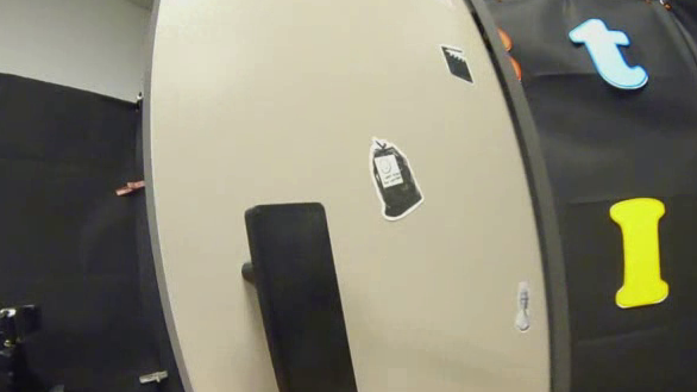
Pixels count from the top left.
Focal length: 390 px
closer one? the spot at pixel (73, 132) / the spot at pixel (100, 349)
Answer: The spot at pixel (100, 349)
Which is nearer to us in this shot, the spot at pixel (616, 66) or the spot at pixel (76, 66)?
Answer: The spot at pixel (616, 66)
Of the spot at pixel (68, 81) and the spot at pixel (134, 91), which is a longer way from the camera?
Answer: The spot at pixel (134, 91)
how far between the spot at pixel (616, 66) and the spot at pixel (76, 66)
Answer: 1916mm
Tell me the distance from the viewpoint to the spot at pixel (123, 242).
Answer: 1149mm
Can you measure the spot at pixel (123, 242) to the spot at pixel (134, 91)?
Answer: 772mm
